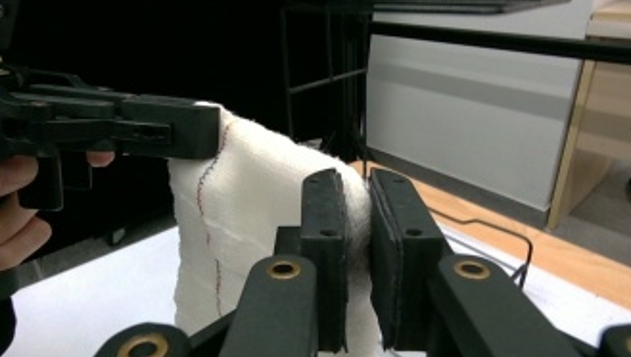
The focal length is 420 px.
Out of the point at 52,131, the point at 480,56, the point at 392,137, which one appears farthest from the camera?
the point at 392,137

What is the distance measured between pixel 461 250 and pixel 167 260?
1.086 ft

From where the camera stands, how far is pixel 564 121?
131.0cm

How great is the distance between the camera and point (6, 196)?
7.55 inches

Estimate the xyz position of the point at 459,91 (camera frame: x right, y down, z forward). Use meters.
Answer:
(0.537, -0.326, 1.549)

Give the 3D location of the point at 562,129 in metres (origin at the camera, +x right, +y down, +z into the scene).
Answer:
(0.791, -0.157, 1.321)

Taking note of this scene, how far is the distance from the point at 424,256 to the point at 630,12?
4.634ft

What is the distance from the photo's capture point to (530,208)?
4.901ft

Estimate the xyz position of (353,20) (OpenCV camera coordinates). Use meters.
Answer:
(0.133, -0.547, 1.435)

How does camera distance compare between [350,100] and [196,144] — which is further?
[350,100]

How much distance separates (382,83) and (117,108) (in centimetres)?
171.8

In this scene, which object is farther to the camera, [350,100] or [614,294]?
[350,100]

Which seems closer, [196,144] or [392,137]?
[196,144]

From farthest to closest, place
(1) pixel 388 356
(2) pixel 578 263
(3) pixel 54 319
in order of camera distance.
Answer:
(2) pixel 578 263 → (3) pixel 54 319 → (1) pixel 388 356

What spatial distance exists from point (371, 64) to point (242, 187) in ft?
5.75

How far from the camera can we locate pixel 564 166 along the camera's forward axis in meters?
1.37

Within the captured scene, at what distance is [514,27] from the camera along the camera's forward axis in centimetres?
130.5

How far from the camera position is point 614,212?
155.7cm

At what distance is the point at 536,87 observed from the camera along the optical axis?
133.9cm

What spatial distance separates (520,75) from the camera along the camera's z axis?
1.36 metres

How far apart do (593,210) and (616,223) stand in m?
0.10

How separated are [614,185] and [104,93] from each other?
2.03 m

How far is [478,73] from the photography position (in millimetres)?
1472
